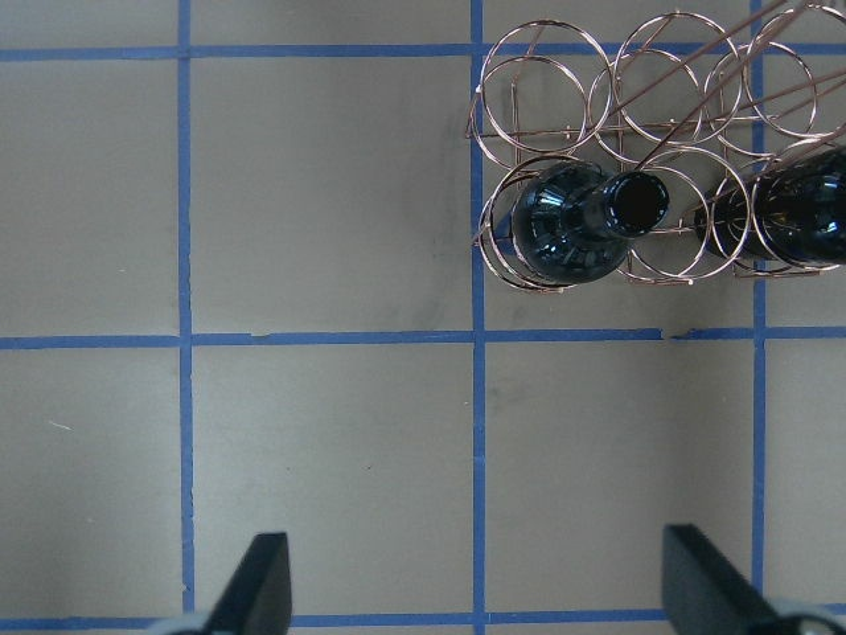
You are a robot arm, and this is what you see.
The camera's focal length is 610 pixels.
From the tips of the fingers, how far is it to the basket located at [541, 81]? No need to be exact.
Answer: approximately 44 centimeters
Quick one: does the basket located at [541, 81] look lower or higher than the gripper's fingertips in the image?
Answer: higher
